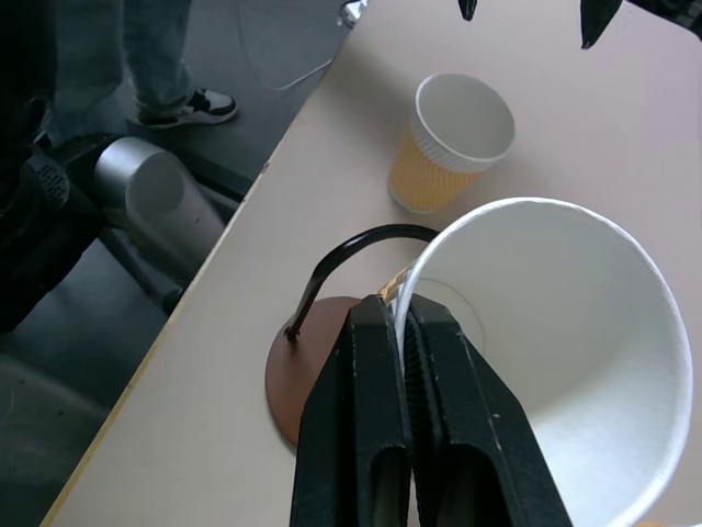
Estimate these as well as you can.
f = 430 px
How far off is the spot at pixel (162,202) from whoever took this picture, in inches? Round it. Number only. 17
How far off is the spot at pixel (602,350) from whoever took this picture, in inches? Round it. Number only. 4
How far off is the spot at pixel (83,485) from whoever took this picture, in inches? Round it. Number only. 9
